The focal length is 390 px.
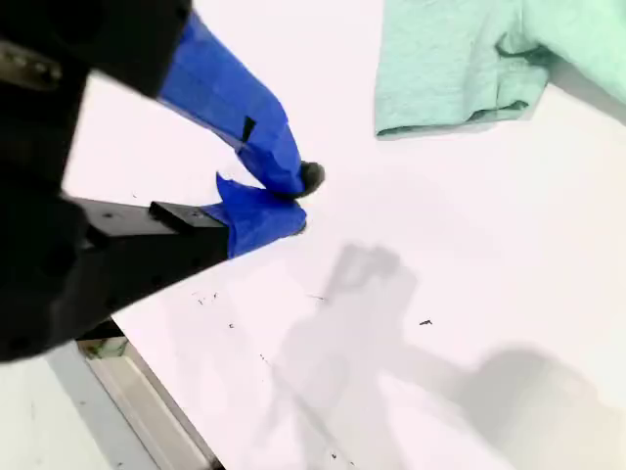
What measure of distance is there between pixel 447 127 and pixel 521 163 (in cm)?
3.0

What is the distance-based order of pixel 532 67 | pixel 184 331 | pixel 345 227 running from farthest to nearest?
pixel 184 331
pixel 345 227
pixel 532 67

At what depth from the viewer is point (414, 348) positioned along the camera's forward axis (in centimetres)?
15.0

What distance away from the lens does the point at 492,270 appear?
13.4 centimetres

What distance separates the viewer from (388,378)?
0.509 ft

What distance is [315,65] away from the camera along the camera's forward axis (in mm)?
185

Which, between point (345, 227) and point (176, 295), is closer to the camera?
point (345, 227)

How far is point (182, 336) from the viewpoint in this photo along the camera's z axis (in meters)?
0.24

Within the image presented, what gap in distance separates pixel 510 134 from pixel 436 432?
0.11 m

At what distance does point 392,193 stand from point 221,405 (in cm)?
15.0

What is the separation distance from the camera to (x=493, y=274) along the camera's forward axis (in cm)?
13.4

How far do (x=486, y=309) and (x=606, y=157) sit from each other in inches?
2.37

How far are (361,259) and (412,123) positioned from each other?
0.06 metres

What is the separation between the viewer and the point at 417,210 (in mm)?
153

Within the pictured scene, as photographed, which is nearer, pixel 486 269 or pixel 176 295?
pixel 486 269

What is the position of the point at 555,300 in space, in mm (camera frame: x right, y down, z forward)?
(77, 19, 123)

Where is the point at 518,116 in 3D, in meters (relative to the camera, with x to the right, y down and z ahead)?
(0.069, -0.042, 0.130)

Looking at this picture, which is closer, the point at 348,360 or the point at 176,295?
the point at 348,360

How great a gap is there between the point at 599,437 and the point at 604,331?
3.1 centimetres

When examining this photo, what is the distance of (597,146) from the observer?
117 millimetres

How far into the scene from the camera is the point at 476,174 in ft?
0.46

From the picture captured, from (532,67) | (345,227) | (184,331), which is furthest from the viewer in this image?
(184,331)

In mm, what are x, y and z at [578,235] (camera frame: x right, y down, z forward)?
(82, -1, 120)
